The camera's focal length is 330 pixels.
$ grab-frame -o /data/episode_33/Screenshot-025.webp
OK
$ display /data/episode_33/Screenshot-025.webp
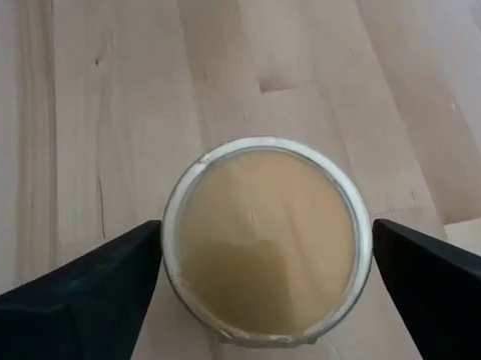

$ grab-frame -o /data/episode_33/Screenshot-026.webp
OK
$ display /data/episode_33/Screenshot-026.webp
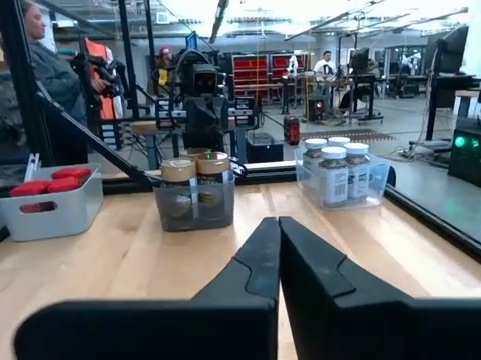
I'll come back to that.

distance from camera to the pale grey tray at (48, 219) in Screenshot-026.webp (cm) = 54.2
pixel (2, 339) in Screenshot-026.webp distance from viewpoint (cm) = 33.4
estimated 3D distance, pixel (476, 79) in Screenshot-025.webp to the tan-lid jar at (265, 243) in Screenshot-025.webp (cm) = 24.5
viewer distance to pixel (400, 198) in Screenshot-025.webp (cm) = 21.3
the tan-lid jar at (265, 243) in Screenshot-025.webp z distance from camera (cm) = 9.7
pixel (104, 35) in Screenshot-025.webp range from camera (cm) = 25.6
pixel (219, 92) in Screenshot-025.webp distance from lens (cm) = 23.9
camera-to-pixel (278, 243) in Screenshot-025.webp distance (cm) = 9.7
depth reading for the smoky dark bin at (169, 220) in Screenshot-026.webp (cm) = 55.0
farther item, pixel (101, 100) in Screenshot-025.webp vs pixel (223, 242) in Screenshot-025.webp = pixel (101, 100) in Screenshot-025.webp
